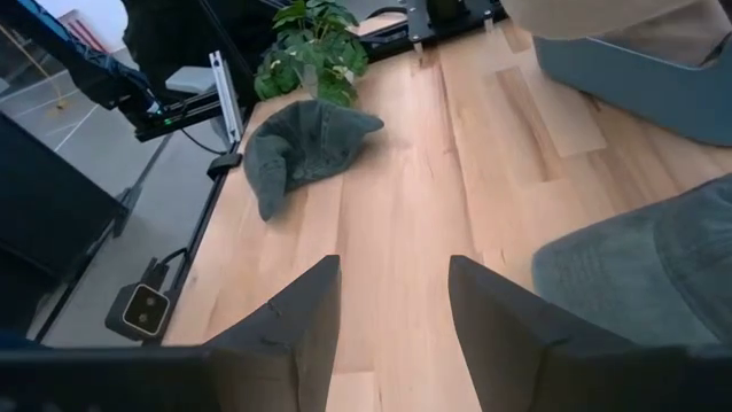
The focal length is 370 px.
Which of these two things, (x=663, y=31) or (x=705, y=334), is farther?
(x=663, y=31)

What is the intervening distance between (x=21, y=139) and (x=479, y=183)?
2.417 meters

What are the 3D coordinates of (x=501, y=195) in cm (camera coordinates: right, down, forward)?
(12.8, -1.0, 35.2)

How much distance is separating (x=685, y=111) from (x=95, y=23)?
4.619m

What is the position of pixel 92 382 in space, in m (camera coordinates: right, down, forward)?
(-0.026, 0.017, 0.035)

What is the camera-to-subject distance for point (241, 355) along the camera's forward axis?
0.036 m

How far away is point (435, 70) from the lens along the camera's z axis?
53.2 cm

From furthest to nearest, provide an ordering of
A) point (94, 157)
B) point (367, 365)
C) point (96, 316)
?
1. point (94, 157)
2. point (96, 316)
3. point (367, 365)

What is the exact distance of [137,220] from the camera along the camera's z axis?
2.137 metres

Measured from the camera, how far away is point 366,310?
0.324 metres

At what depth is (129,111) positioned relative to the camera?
694mm

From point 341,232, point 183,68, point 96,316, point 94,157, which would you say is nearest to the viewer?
point 341,232

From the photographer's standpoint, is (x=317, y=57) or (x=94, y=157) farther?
(x=94, y=157)

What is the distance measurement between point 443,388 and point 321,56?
16.00 inches

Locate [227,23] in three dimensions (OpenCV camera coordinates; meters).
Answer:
(-0.216, -0.285, 0.578)

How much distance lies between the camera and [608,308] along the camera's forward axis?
8.75 inches

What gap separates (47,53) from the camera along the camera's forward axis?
59.7cm

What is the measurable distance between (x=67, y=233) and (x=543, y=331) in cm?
253.8

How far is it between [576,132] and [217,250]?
416 millimetres

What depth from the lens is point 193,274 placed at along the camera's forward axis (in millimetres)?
436

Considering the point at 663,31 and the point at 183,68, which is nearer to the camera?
the point at 663,31

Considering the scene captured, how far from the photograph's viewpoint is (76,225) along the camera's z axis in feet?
6.677

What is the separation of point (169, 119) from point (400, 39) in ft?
1.553
